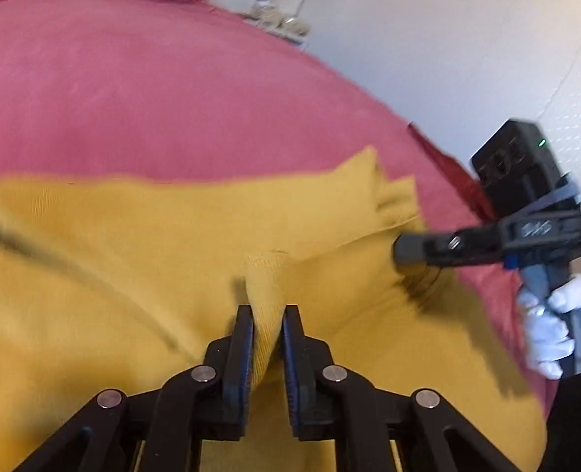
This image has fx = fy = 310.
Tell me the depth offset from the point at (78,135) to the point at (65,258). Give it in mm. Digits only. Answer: -80
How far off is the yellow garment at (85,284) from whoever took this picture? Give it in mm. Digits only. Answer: 107
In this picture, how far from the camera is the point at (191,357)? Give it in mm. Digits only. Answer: 106
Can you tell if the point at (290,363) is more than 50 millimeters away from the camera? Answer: Yes
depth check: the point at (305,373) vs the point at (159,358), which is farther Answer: point at (159,358)
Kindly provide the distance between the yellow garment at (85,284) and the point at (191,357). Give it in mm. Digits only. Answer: 55
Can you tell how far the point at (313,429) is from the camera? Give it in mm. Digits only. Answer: 65
